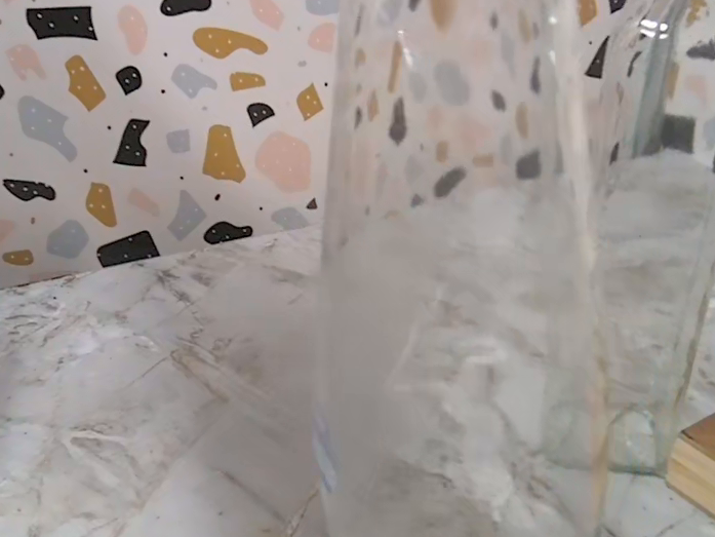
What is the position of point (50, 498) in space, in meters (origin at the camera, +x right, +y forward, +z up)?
(-0.165, 0.348, -0.115)

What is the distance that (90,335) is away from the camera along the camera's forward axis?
0.498 metres

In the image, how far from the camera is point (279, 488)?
34.6 cm

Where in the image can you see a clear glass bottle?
[460, 416]

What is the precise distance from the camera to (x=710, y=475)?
0.312 metres

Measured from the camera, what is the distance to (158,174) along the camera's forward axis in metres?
0.672

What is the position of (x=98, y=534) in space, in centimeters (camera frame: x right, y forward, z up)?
(-12.9, 32.3, -12.4)

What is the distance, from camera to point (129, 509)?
337mm

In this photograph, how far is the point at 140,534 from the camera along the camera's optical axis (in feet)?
1.055

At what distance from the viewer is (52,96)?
62.1 cm

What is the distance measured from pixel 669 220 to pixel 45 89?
1.730 feet

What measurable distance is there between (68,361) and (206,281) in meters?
0.132

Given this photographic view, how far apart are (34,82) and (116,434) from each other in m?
0.351

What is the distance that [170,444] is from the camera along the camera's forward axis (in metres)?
0.382

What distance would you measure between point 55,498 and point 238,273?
0.252 metres
